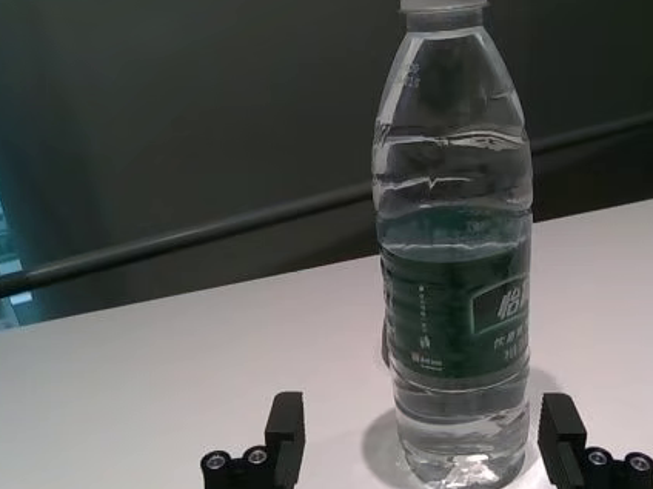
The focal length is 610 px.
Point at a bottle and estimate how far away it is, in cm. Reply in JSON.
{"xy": [452, 169], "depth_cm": 21.5}
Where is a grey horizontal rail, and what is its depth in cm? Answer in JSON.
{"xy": [82, 263], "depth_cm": 69.7}
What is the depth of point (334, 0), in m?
0.791
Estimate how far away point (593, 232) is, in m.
0.515
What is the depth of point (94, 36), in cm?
70.0
